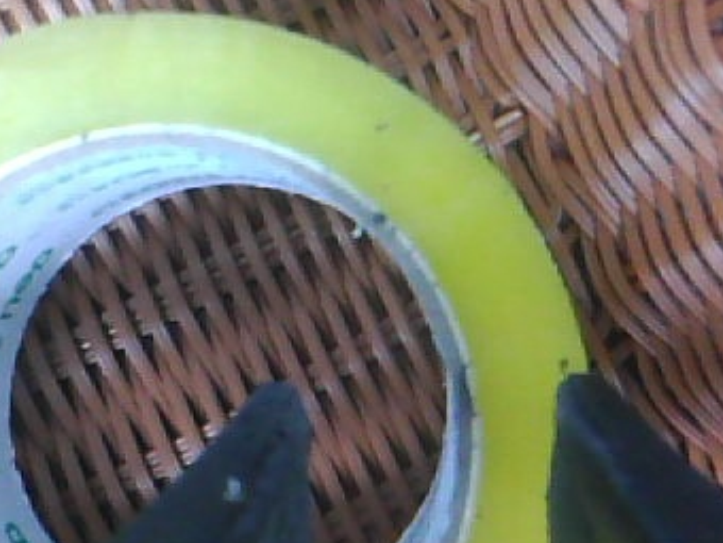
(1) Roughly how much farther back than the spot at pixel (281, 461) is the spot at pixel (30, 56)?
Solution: 2.9 cm
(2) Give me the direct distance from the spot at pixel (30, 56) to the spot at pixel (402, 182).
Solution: 5.1 cm
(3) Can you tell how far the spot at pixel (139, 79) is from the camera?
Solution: 13.7 cm
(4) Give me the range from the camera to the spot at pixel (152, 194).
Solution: 18.2 cm
